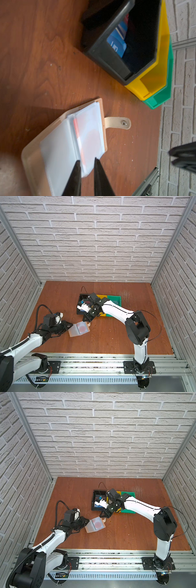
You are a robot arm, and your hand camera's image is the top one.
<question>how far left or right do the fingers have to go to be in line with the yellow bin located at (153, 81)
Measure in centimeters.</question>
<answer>Right 17.8 cm</answer>
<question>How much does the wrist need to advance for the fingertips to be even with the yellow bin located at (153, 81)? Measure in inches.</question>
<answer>8.7 in</answer>
